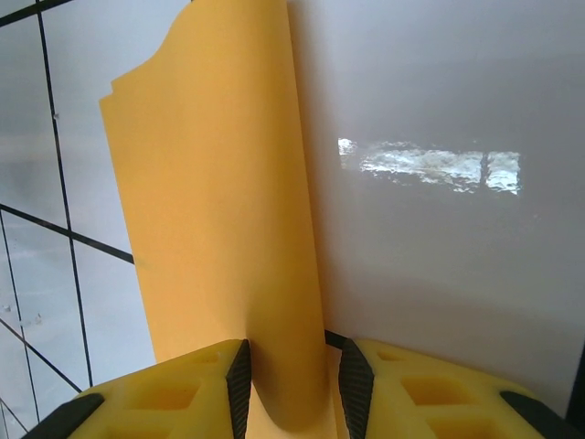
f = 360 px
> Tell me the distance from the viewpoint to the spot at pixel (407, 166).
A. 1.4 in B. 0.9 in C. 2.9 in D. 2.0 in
C
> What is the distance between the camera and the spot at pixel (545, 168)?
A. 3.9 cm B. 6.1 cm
B
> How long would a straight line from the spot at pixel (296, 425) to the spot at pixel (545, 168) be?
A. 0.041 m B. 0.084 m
B
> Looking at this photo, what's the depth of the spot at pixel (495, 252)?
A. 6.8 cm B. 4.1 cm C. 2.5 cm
A
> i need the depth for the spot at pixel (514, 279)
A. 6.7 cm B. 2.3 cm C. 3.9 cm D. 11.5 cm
A
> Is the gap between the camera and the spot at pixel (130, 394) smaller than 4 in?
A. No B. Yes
B
